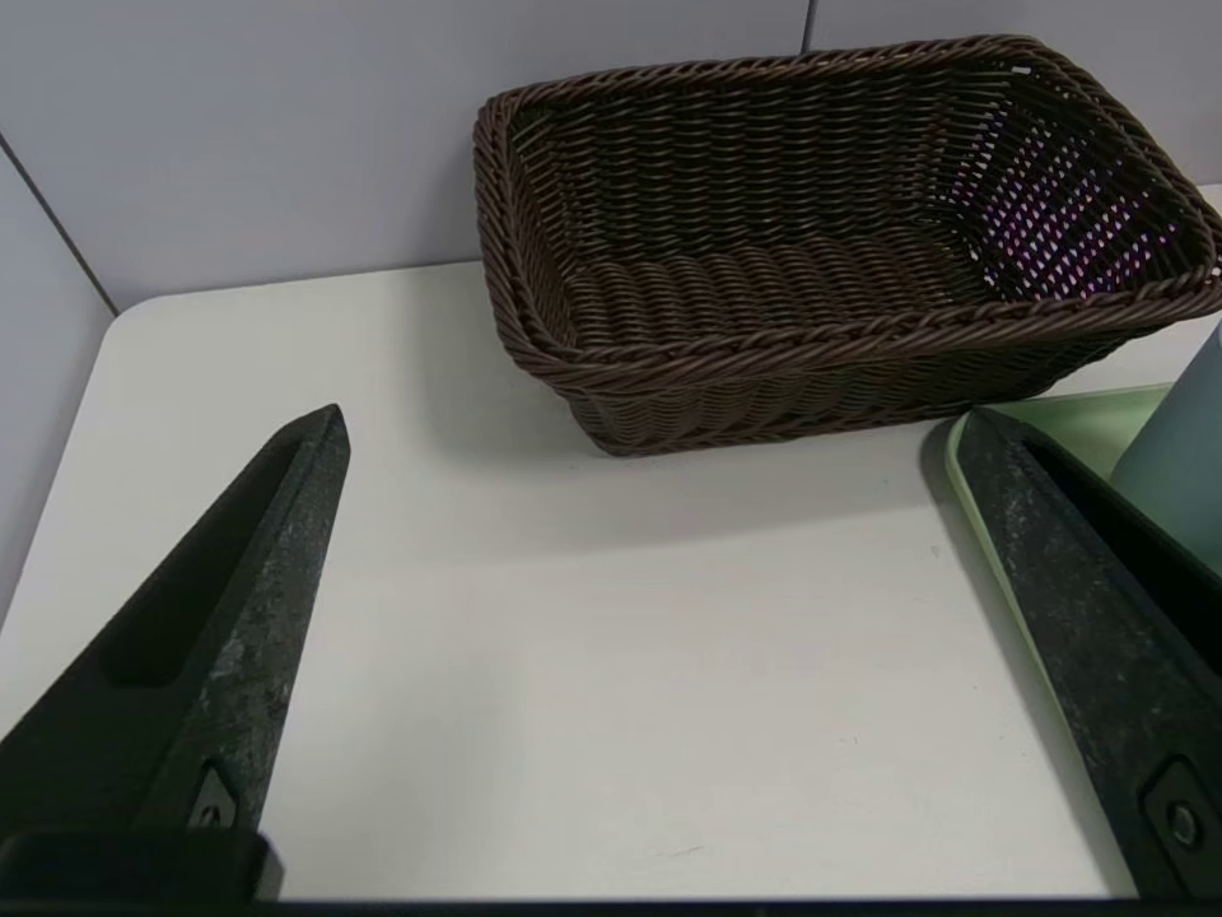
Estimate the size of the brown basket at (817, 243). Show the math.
Physical size ≈ 29.5 cm
Edge pixels: (487, 277), (1202, 200)
Size in the image = √((1202 − 487)² + (277 − 200)²) = 719 px
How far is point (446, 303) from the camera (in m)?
0.469
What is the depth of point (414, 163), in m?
0.439
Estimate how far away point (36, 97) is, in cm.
39.0
